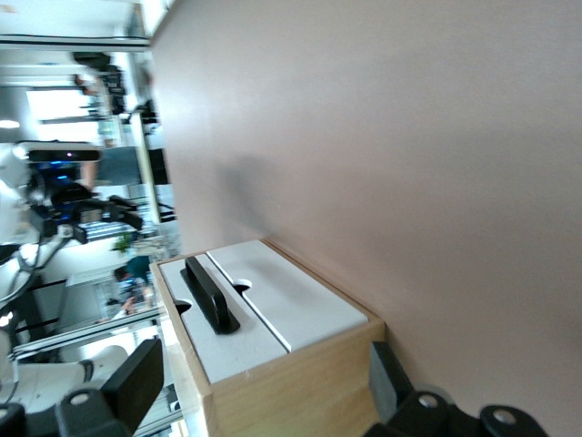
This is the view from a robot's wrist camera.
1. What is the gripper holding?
The gripper doesn't appear to be holding anything.
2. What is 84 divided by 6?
84 divided by 6 is 14.
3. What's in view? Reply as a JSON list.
["box with a wooden frame", "black handle", "plain wall or surface", "black gripper fingers", "robot arm", "metal frame bars"]
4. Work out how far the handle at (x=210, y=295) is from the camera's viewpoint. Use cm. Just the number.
39.8
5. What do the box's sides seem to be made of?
Light-coloured wood
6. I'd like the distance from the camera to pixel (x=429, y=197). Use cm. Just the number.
30.1
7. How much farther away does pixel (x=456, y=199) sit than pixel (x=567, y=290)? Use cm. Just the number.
5.8
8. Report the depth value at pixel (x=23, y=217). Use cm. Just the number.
56.1
